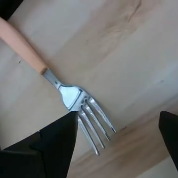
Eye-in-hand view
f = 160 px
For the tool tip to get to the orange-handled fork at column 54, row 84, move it 56 mm to the left, 11 mm up and 42 mm forward.
